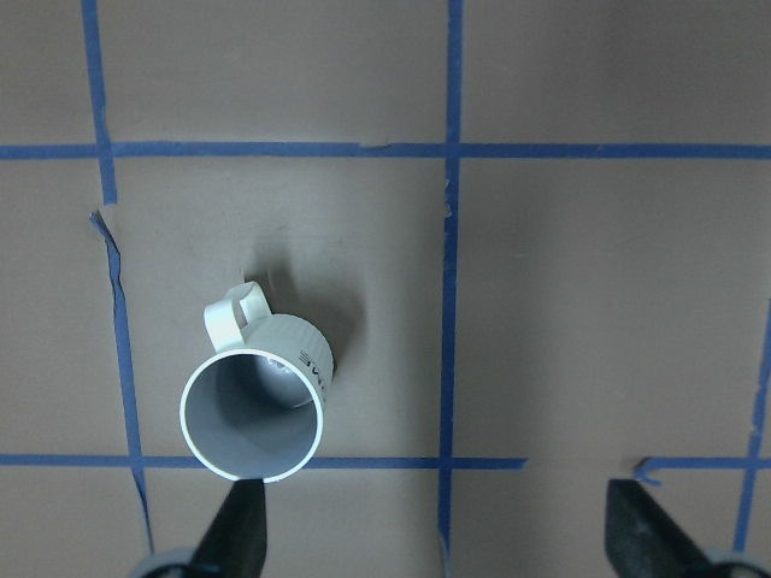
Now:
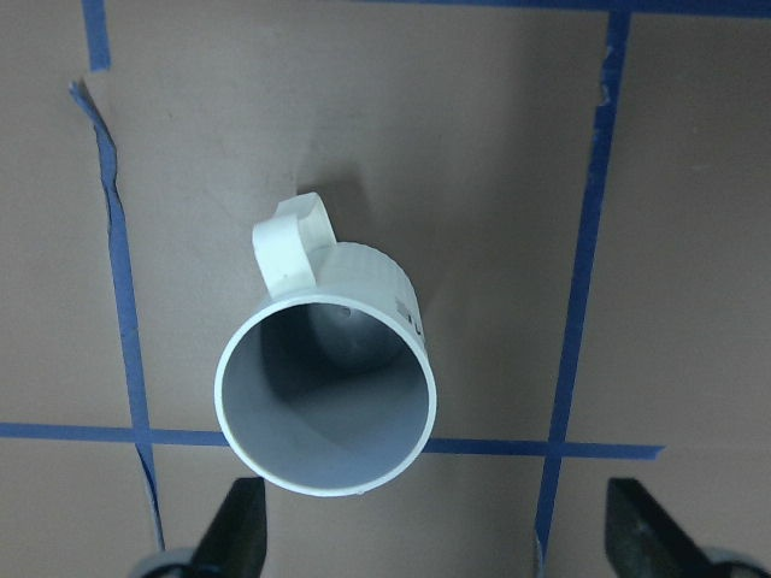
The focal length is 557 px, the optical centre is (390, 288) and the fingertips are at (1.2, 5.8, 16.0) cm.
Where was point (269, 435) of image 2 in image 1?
[225, 445]
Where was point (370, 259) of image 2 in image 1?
[292, 325]
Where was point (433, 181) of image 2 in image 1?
[338, 270]
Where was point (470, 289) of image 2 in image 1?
[371, 345]
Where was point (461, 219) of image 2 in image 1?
[360, 296]
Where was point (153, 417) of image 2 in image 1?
[144, 446]
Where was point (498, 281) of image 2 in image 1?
[390, 339]
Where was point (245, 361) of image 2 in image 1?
[207, 396]
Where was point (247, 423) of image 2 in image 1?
[205, 438]
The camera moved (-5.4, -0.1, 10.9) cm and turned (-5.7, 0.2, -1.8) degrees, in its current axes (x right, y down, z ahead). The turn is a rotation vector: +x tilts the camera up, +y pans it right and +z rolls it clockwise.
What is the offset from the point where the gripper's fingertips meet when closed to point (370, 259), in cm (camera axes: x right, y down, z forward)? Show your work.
Match in image 1: (292, 325)
Lens distortion: small
Corrected for the turn = (292, 325) rotated by (5.7, -0.2, 1.8) degrees = (290, 266)
Shift in x = 290 - 370 = -80 px
Pixels from centre = 290 - 390 = -100 px
Depth = (focal length * move right - pixels from centre * move ahead) / shift = (557 * (-5.4) - (-100) * 10.9) / (-80) = (-3007.8 - (-1090)) / (-80) = -1917.8 / (-80) = 24.0 cm
Right of the camera = (x - centre x) * depth / focal length = (370 - 390) * 24.0 / 557 = -0.9 cm
Down from the camera = (y - centre y) * depth / focal length = (259 - 288) * 24.0 / 557 = -1.2 cm
From the fingertips = (right, down, depth) - fingertips = (-0.9, -1.2, 24.0) - (1.2, 5.8, 16.0) = (-2.1, -7.0, 8.0) cm
If I closed now, would that point be between the fingertips? no
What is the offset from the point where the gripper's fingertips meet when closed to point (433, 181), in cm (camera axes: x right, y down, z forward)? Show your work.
Match in image 1: (338, 270)
Lens distortion: small
Corrected for the turn = (338, 270) rotated by (5.7, -0.2, 1.8) degrees = (337, 212)
Shift in x = 337 - 433 = -96 px
Pixels from centre = 337 - 390 = -53 px
Depth = (focal length * move right - pixels from centre * move ahead) / shift = (557 * (-5.4) - (-53) * 10.9) / (-96) = (-3007.8 - (-577.7)) / (-96) = -2430.1 / (-96) = 25.3 cm
Right of the camera = (x - centre x) * depth / focal length = (433 - 390) * 25.3 / 557 = 2.0 cm
Down from the camera = (y - centre y) * depth / focal length = (181 - 288) * 25.3 / 557 = -4.9 cm
From the fingertips = (right, down, depth) - fingertips = (2.0, -4.9, 25.3) - (1.2, 5.8, 16.0) = (0.8, -10.7, 9.3) cm
If I closed now, would that point be between the fingertips? no
